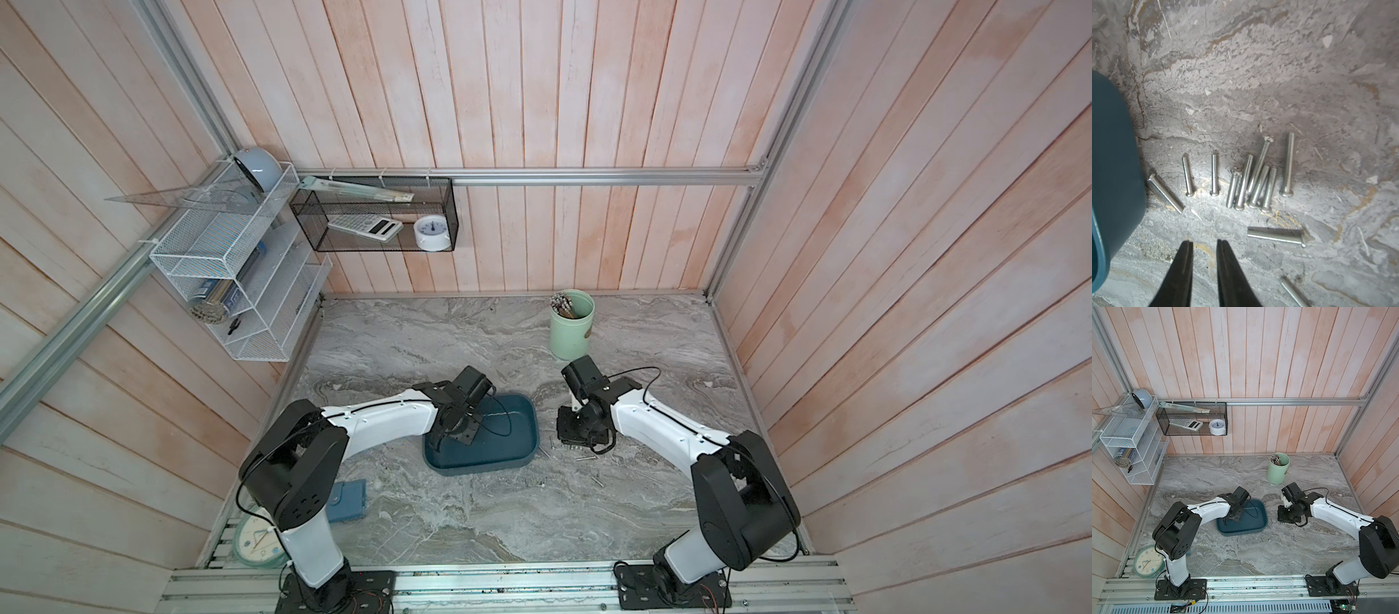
Q: Which is farther out, the point at 1344,121 or the box at pixel 1098,149? Reply in plain English.
A: In terms of distance to the camera, between the point at 1344,121 and the box at pixel 1098,149 the larger belongs to the point at 1344,121.
Q: I want to know how far the point at 1373,69 is from the camera. Report lengths in inches. Roughly is fine. Reply in plain English.
A: Measured from the camera, the point at 1373,69 is 5 inches away.
Q: Say the depth of the point at 1249,208. Report lengths in inches. Roughly is fine. Reply in plain English.
A: In this image, the depth of the point at 1249,208 is roughly 6 inches.
Q: Camera distance of the point at 1248,209 (inches)? Roughly is fine. Reply in plain English.
A: The estimated depth of the point at 1248,209 from the camera is 6 inches.
